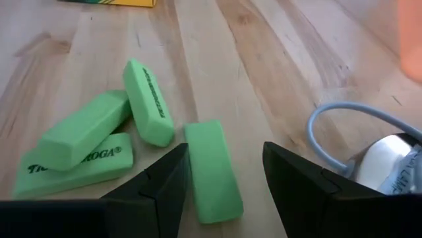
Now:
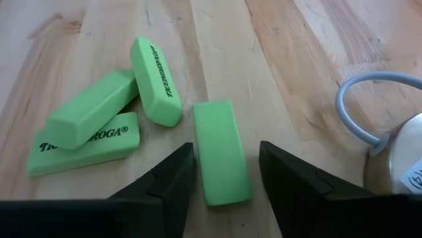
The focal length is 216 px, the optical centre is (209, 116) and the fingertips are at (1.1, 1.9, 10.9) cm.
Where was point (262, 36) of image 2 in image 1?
[246, 61]
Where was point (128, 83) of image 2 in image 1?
[121, 104]
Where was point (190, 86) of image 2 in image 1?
[180, 108]
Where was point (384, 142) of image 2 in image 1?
[350, 168]
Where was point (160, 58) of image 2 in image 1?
[152, 80]
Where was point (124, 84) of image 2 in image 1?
[118, 105]
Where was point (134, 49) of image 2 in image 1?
[127, 71]
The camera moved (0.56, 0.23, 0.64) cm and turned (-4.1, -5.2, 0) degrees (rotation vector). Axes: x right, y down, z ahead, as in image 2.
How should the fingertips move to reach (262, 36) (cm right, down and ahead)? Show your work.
Same point in image 1: (246, 61)
Lens distortion: small
Corrected for the turn = (246, 61) rotated by (4.1, 5.2, 0) degrees = (268, 43)
Shift in y = 43 - 36 = 7 px, too small to triangulate
Depth ≈ 14.2 cm
Right of the camera = (x - centre x) * depth / focal length = (262 - 209) * 14.2 / 216 = 3.5 cm
Down from the camera = (y - centre y) * depth / focal length = (36 - 116) * 14.2 / 216 = -5.3 cm
Offset = (right, down, depth) - fingertips = (3.5, -5.3, 14.2) - (1.1, 1.9, 10.9) = (2.4, -7.2, 3.3) cm
Between the fingers? no
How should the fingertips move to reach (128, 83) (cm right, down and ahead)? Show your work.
Same point in image 1: (121, 104)
Lens distortion: small
Corrected for the turn = (121, 104) rotated by (4.1, 5.2, 0) degrees = (143, 89)
Shift in x = 143 - 128 = 15 px
Pixels from centre = 143 - 209 = -66 px
Depth = (focal length * move right - pixels from centre * move ahead) / shift = (216 * 0.56 - (-66) * 0.64) / 15 = (120.96 - (-42.24)) / 15 = 163.2 / 15 = 10.9 cm
Right of the camera = (x - centre x) * depth / focal length = (128 - 209) * 10.9 / 216 = -4.1 cm
Down from the camera = (y - centre y) * depth / focal length = (83 - 116) * 10.9 / 216 = -1.7 cm
Offset = (right, down, depth) - fingertips = (-4.1, -1.7, 10.9) - (1.1, 1.9, 10.9) = (-5.2, -3.6, 0.0) cm
Between the fingers? no
